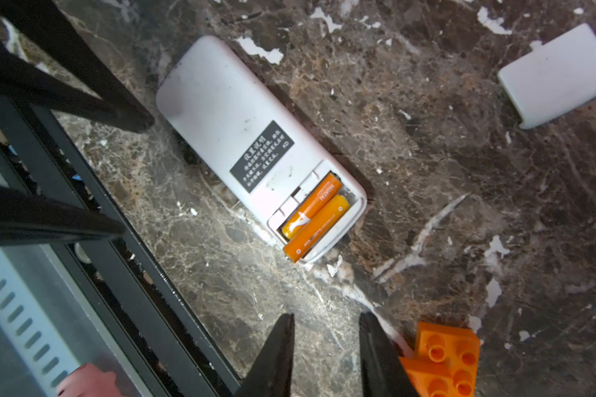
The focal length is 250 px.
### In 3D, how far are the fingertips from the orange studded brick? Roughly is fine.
88 mm

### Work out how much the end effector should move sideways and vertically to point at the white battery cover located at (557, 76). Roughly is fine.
124 mm to the right; 79 mm up

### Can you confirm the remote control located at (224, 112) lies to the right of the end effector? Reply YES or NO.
NO

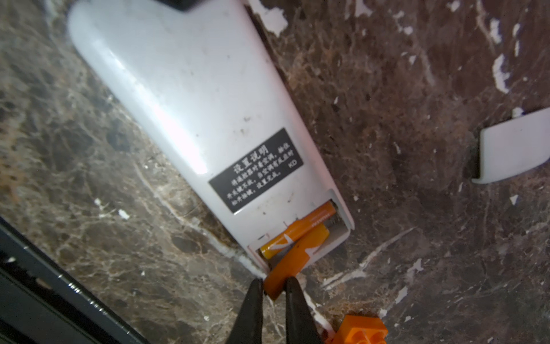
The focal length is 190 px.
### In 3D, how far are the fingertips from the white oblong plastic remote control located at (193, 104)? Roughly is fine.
84 mm

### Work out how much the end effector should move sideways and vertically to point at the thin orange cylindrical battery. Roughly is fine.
13 mm to the right; 15 mm up

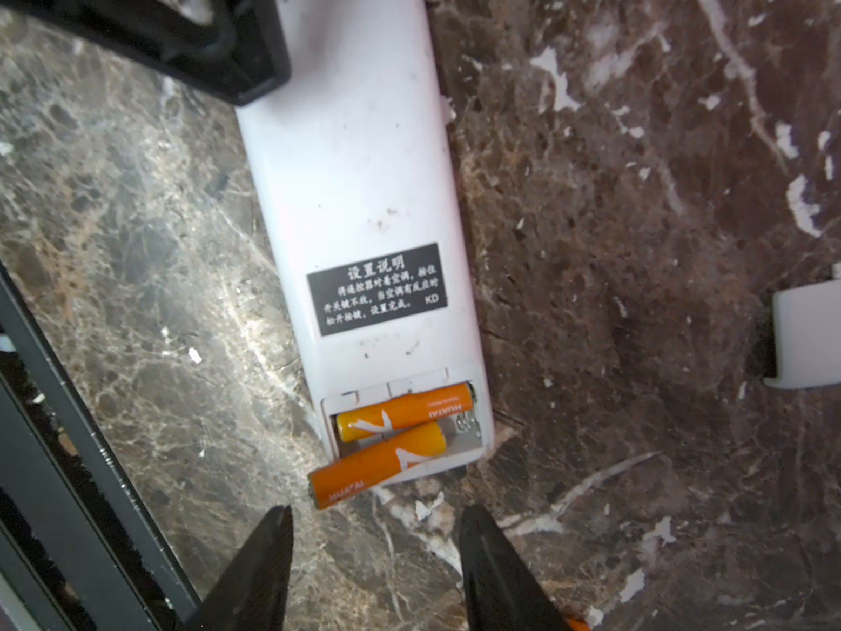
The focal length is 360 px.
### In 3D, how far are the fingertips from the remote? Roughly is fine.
85 mm

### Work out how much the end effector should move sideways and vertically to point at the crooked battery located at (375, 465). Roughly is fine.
2 mm to the right; 4 mm up

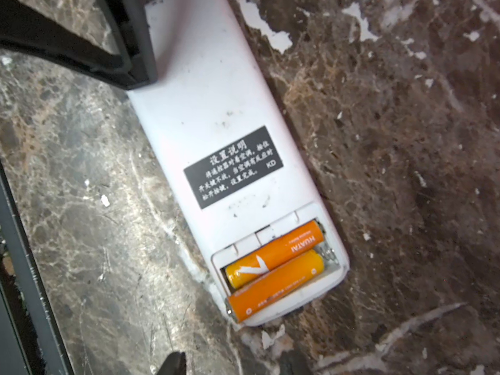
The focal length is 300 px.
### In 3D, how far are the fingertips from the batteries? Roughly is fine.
43 mm

